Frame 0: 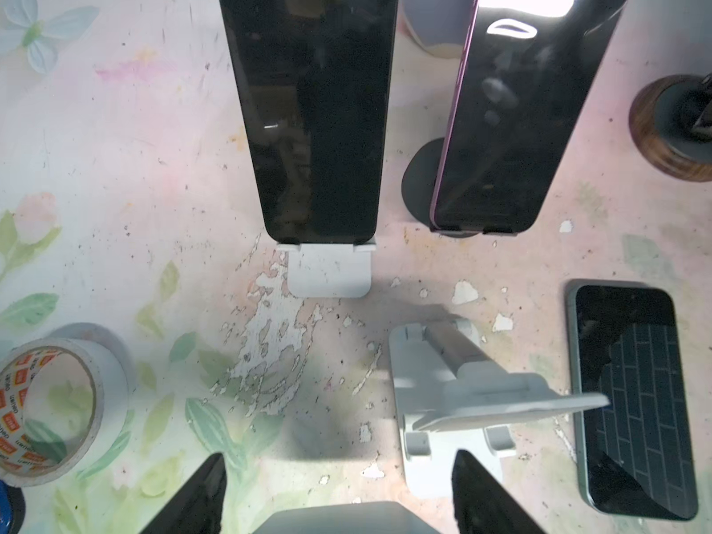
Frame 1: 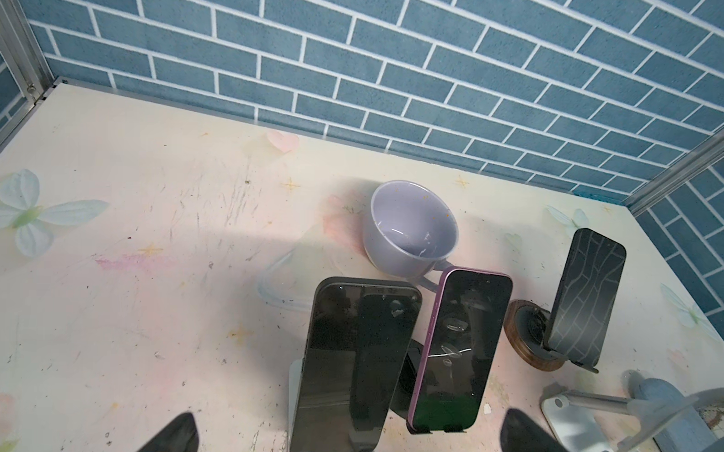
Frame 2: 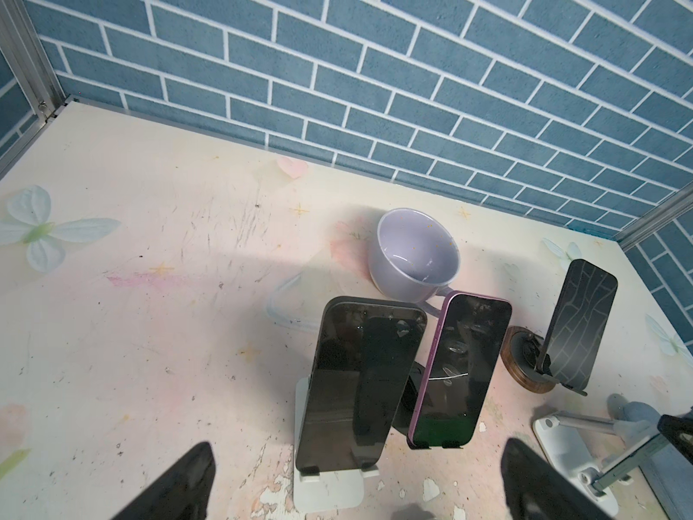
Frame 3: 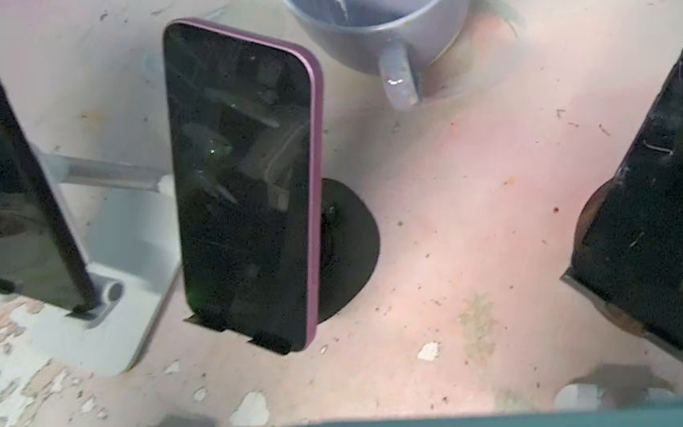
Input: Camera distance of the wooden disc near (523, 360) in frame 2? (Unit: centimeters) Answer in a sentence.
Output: The wooden disc near (523, 360) in frame 2 sits about 39.6 centimeters away.
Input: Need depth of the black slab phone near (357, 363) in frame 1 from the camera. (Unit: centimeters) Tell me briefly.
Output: Somewhere near 20.4 centimeters.
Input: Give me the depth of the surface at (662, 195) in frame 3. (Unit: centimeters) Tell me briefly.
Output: Approximately 21.7 centimeters.
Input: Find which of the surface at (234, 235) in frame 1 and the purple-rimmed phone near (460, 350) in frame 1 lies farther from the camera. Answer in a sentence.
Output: The surface at (234, 235) in frame 1 is farther.
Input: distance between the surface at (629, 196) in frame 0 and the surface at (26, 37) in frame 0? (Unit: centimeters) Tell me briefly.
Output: 58.7 centimeters
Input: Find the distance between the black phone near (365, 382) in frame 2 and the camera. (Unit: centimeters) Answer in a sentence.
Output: That's 20.0 centimeters.
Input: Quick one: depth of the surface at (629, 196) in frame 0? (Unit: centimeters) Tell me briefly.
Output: Depth: 27.0 centimeters.
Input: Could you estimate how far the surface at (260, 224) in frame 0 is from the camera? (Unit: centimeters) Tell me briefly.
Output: Maybe 25.5 centimeters.
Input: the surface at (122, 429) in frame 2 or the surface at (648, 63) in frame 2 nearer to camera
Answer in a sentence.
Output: The surface at (122, 429) in frame 2 is nearer.
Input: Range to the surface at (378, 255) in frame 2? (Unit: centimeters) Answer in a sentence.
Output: That's 35.4 centimeters.
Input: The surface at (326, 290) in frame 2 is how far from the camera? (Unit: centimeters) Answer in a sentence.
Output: It's 38.7 centimeters away.
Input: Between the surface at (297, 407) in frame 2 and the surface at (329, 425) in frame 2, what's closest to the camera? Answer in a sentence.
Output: That's the surface at (329, 425) in frame 2.
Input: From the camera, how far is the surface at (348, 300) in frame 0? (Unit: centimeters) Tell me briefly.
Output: Close to 24.0 centimeters.
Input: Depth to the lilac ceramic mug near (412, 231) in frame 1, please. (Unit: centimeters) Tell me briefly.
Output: About 44.2 centimeters from the camera.
